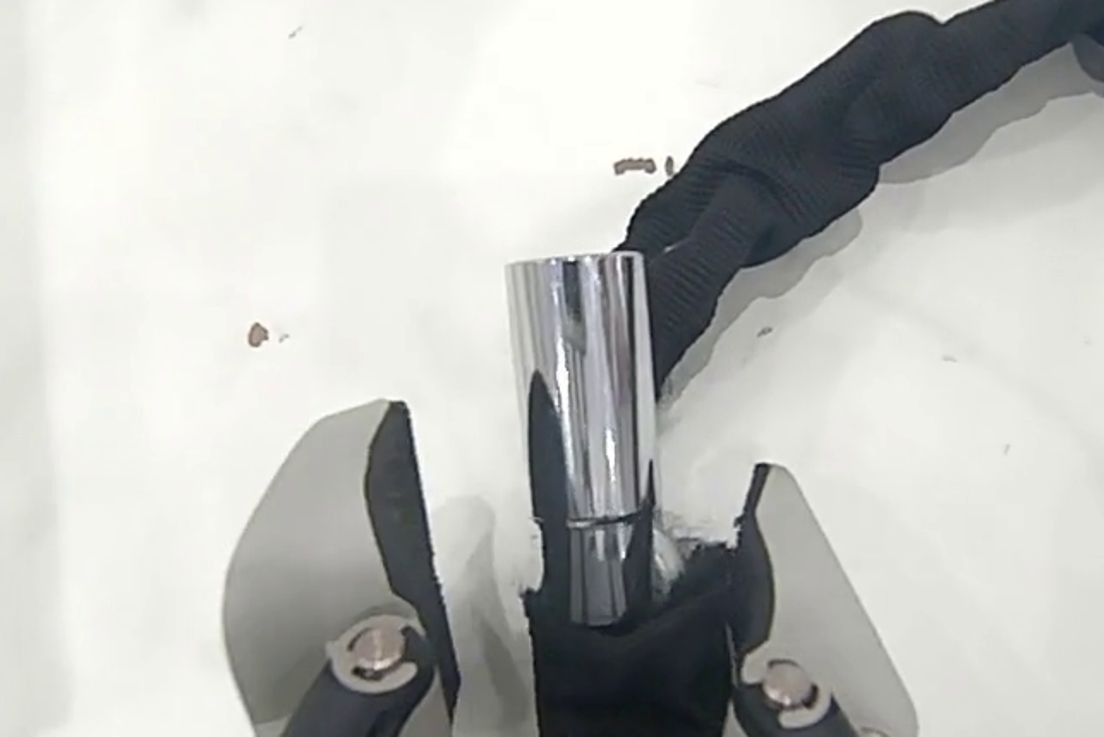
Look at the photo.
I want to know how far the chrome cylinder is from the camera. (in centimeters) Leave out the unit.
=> 10.8
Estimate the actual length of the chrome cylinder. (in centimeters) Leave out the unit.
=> 4.9
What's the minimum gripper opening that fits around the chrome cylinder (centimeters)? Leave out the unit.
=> 1.7
